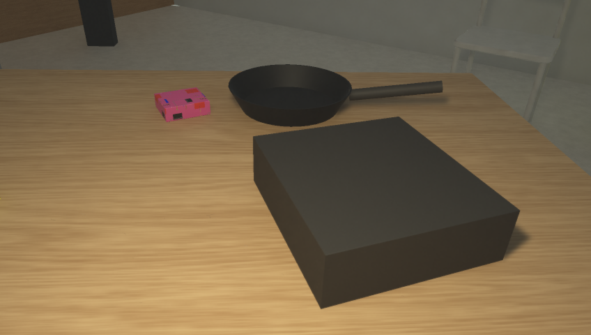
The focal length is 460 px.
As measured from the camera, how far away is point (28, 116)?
0.836 metres

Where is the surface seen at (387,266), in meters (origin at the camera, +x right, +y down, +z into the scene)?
(0.095, 0.102, 0.471)

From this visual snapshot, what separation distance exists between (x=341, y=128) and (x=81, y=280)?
1.272 feet

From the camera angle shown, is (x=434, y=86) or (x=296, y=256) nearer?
(x=296, y=256)

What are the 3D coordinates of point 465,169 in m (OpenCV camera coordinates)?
(0.214, 0.003, 0.573)

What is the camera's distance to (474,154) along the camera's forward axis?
0.763m

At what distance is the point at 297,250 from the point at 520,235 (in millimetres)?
293

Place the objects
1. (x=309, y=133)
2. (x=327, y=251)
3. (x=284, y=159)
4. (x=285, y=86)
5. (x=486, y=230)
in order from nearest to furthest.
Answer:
(x=327, y=251), (x=486, y=230), (x=284, y=159), (x=309, y=133), (x=285, y=86)

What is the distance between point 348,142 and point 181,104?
1.178 feet

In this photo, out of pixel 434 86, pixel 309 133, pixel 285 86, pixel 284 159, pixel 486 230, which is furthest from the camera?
pixel 285 86

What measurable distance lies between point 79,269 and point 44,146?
324 mm

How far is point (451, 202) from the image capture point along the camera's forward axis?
511mm

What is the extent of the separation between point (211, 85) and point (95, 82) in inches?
9.92

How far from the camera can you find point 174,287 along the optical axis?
0.488 meters

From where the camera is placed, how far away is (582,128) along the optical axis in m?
2.483

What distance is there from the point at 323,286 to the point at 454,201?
0.181 m

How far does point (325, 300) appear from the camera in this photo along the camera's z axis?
464 millimetres

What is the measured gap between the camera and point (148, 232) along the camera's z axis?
0.566 metres

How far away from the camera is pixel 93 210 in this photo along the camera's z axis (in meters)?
0.600

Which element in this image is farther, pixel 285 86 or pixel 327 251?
pixel 285 86

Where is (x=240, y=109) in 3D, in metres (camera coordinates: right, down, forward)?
(-0.107, -0.114, 0.892)

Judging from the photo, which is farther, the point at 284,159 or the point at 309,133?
the point at 309,133

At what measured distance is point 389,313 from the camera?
0.467 metres
